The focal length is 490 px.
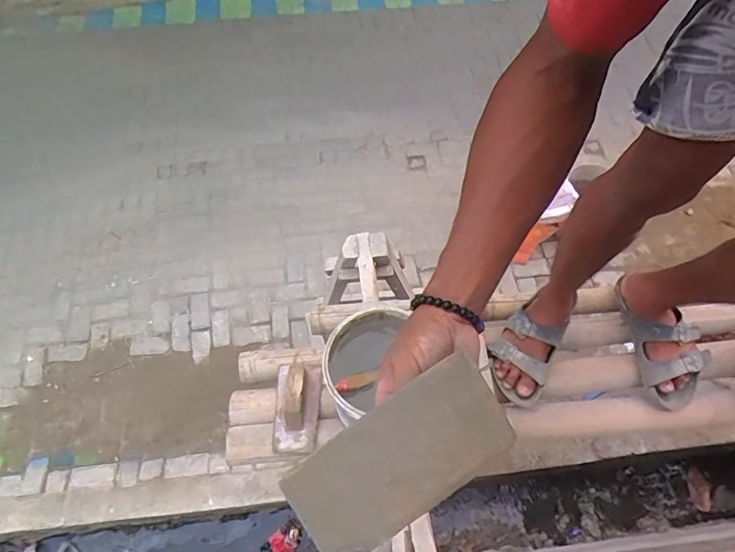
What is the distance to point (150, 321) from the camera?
2275mm

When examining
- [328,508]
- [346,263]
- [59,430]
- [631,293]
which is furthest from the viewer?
[59,430]

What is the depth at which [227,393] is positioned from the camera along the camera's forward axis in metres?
2.23

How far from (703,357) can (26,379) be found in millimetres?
2434

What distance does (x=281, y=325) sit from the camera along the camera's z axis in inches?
90.38

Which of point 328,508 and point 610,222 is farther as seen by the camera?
point 610,222

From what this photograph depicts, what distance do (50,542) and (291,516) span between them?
1027 mm

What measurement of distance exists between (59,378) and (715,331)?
93.30 inches

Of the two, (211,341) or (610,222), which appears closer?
(610,222)

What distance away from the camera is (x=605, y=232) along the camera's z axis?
64.6cm

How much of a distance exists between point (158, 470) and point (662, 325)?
1933mm

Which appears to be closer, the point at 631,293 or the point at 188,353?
the point at 631,293

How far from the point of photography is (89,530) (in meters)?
2.11

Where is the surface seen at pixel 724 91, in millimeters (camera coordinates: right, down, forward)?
(335, -172, 460)

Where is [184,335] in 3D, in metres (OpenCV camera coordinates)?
(-0.832, 0.272, 2.211)

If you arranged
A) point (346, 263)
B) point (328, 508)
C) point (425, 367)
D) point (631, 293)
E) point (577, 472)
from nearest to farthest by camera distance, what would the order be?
1. point (328, 508)
2. point (425, 367)
3. point (631, 293)
4. point (346, 263)
5. point (577, 472)

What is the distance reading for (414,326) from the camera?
15.81 inches

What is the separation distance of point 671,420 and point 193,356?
1.92 metres

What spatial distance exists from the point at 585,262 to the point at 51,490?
84.90 inches

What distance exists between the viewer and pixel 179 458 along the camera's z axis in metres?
2.04

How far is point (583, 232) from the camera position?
67.6 cm

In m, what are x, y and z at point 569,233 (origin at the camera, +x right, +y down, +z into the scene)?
(0.292, -0.061, 0.705)

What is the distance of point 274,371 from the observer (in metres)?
0.90
